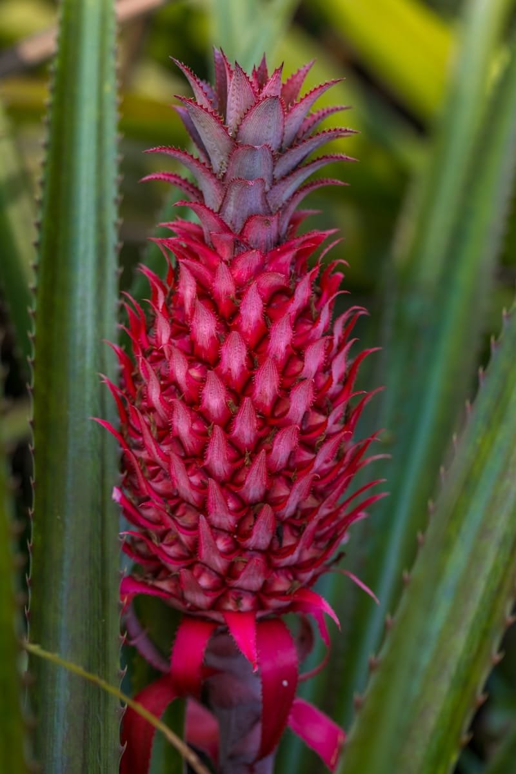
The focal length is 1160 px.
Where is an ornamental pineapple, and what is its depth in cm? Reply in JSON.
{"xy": [240, 371], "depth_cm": 38.8}
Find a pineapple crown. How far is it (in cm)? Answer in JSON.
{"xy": [251, 152], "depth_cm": 38.8}
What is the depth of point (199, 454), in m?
0.391
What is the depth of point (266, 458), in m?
0.388
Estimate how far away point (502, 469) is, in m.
0.389
